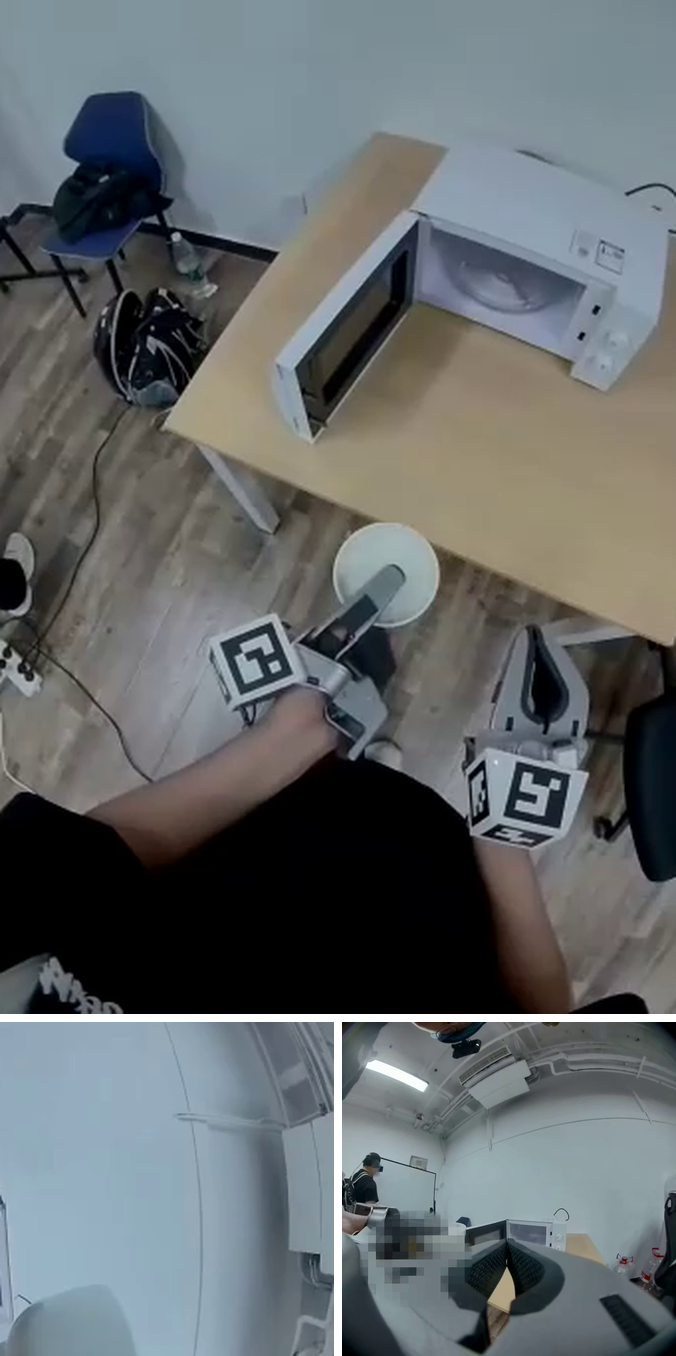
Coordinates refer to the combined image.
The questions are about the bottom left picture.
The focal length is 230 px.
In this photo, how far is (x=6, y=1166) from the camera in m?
0.98

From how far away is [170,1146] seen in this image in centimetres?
151.7

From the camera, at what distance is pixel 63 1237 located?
41.77 inches

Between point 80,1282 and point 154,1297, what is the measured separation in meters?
0.47

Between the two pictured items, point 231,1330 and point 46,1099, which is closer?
point 46,1099

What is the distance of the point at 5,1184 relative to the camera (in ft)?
3.14

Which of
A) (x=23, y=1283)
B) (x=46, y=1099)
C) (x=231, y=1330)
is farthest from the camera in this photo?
(x=231, y=1330)

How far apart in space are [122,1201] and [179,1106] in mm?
749

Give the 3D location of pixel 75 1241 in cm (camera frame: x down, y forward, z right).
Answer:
(24.7, 109.2, -44.0)

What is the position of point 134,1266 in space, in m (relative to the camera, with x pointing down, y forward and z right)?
(0.417, 1.251, -0.154)

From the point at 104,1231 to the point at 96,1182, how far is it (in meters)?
0.26

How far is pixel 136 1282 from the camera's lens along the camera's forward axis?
124.1cm

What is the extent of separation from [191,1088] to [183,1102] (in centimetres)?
15.0

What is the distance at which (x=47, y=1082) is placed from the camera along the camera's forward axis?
1.20 metres

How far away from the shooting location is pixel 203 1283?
150.0 cm

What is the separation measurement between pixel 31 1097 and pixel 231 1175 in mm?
1327

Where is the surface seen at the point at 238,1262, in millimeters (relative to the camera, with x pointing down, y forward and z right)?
(469, 1698, 518)

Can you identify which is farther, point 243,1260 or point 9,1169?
point 243,1260

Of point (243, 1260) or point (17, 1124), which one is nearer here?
point (17, 1124)

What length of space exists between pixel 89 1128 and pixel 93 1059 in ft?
1.54

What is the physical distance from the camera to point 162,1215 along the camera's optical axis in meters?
1.40

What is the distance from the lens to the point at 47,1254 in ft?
3.28

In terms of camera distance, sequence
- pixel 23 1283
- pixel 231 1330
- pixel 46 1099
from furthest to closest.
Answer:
pixel 231 1330, pixel 46 1099, pixel 23 1283
